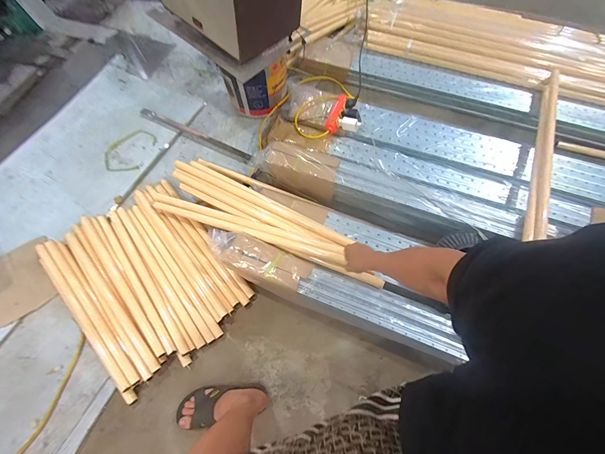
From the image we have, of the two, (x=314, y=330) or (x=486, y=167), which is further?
(x=486, y=167)

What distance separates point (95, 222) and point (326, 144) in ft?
2.90

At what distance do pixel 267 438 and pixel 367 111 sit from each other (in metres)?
1.17

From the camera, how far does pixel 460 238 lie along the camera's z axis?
0.87 m

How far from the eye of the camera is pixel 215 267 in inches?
39.61

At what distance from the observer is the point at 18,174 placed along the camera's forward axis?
116.6cm

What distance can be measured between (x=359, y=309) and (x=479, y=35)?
4.228ft

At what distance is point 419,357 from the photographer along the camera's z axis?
2.922 ft

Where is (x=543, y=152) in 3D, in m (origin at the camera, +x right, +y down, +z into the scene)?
(0.940, -0.290, 1.152)

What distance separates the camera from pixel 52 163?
117.7 cm

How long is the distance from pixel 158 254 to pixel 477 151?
1.22m

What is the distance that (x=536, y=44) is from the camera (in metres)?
1.25

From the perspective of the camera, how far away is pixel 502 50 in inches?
48.69

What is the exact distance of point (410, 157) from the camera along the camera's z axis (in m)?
1.10

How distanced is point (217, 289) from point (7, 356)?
65.8 cm

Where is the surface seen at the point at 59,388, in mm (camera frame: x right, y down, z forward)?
(-717, 479, 872)

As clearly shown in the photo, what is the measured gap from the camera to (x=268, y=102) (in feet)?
4.00

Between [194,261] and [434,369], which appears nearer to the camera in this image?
[434,369]

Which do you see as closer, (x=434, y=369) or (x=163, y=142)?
(x=434, y=369)

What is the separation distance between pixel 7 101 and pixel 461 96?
2059 millimetres

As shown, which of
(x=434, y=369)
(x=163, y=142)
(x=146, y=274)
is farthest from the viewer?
(x=163, y=142)

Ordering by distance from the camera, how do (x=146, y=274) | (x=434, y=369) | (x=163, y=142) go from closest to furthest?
(x=434, y=369)
(x=146, y=274)
(x=163, y=142)

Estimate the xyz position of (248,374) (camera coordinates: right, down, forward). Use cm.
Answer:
(-16.6, 45.1, 90.2)
